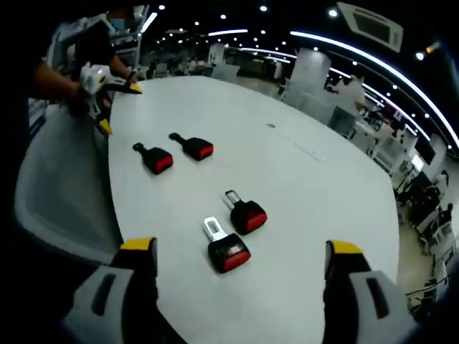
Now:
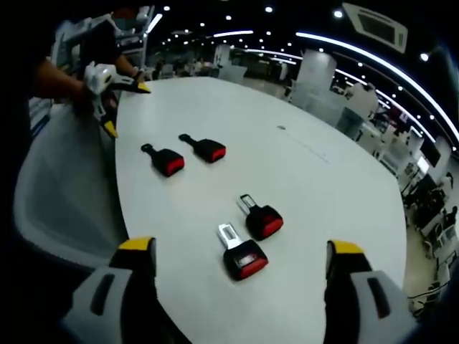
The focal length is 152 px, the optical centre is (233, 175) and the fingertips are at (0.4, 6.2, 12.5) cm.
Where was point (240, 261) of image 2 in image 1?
[224, 254]
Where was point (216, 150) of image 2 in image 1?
[204, 148]
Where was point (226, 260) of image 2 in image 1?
[210, 253]
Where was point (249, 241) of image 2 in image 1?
[232, 234]
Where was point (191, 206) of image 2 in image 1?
[178, 202]
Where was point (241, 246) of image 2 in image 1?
[224, 239]
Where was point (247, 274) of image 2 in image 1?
[230, 267]
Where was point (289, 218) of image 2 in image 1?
[274, 215]
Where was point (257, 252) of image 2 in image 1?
[240, 246]
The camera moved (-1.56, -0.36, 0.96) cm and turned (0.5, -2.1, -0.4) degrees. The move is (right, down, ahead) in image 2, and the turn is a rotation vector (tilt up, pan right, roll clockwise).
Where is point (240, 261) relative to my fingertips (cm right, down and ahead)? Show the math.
Same point in image 1: (224, 254)
Lens distortion: too large to triangulate
Depth ~ 17.1 cm
Right of the camera ~ 0.9 cm
Down from the camera ~ 10.9 cm
From the fingertips = (right, down, depth) - fingertips = (0.9, 10.9, 17.1) - (0.4, 6.2, 12.5) = (0.5, 4.7, 4.6) cm
Would the fingertips close on that exact spot? no
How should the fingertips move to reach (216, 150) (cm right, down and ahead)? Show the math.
Same point in image 1: (204, 148)
Lens distortion: small
Without the rotation = (204, 148) rotated by (-0.5, 2.1, 0.4) degrees = (210, 149)
Shift in x = 210 - 216 = -6 px, too small to triangulate
Depth ~ 33.7 cm
Right of the camera = (x - centre x) * depth / focal length = (216 - 233) * 33.7 / 152 = -3.8 cm
Down from the camera = (y - centre y) * depth / focal length = (150 - 175) * 33.7 / 152 = -5.5 cm
From the fingertips = (right, down, depth) - fingertips = (-3.8, -5.5, 33.7) - (0.4, 6.2, 12.5) = (-4.2, -11.7, 21.2) cm
Would the fingertips close on that exact spot? no
